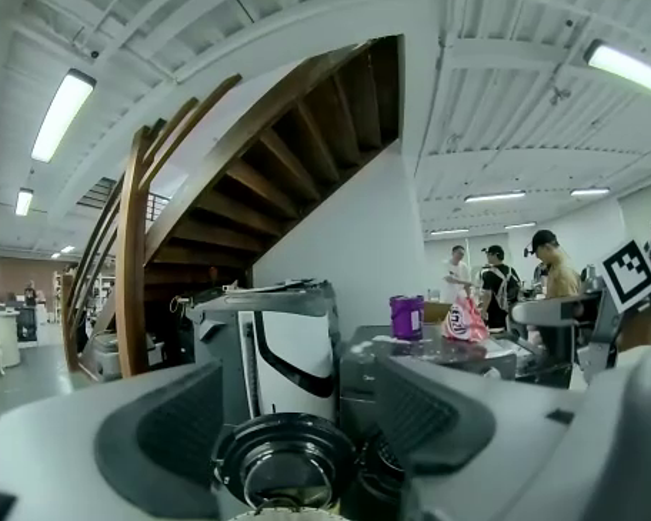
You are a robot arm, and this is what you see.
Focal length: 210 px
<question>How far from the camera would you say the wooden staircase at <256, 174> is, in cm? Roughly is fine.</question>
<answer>136 cm.</answer>
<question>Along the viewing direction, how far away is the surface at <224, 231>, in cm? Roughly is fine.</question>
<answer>166 cm.</answer>
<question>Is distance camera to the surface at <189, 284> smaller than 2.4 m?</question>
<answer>Yes.</answer>
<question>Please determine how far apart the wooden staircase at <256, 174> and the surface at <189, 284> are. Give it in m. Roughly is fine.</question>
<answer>1.25 m.</answer>
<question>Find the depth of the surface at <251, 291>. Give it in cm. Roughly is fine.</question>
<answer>101 cm.</answer>
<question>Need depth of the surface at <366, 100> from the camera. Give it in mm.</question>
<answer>1329 mm.</answer>
